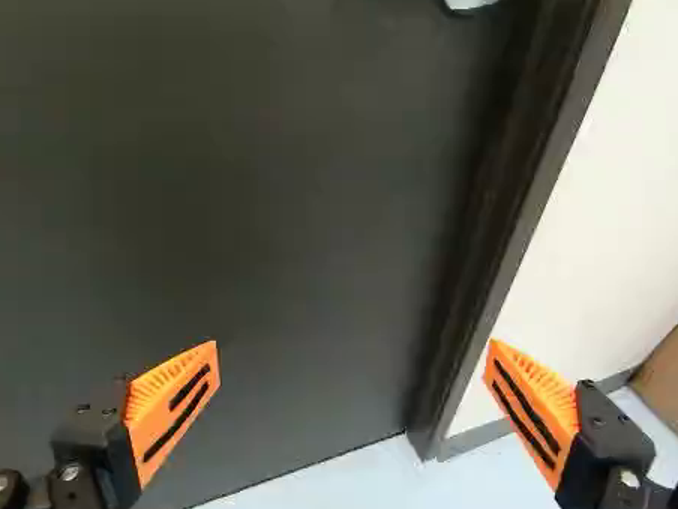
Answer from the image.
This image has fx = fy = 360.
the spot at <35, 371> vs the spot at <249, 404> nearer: The spot at <35, 371>
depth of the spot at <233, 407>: 63.7 cm
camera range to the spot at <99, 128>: 33.1 cm
